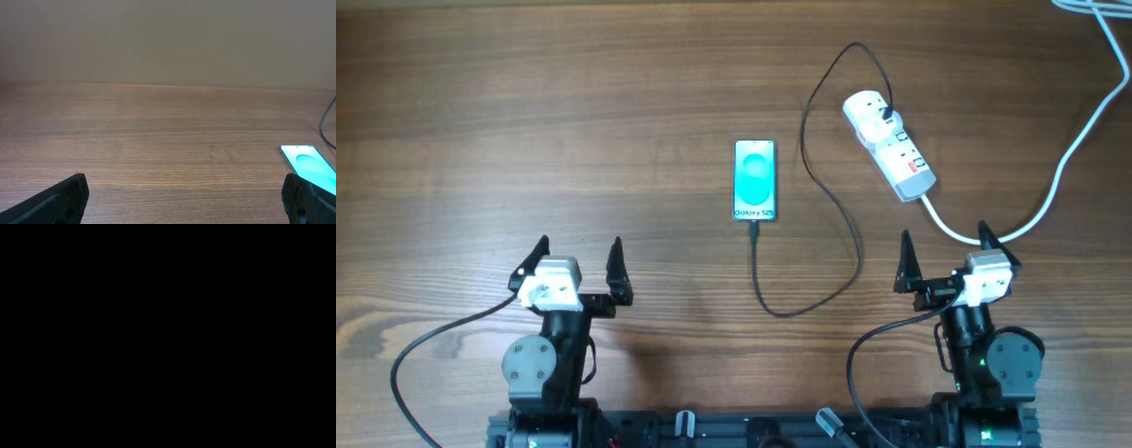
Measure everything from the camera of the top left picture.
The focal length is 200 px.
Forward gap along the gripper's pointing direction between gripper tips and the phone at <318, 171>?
About 0.189 meters

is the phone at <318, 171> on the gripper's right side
Yes

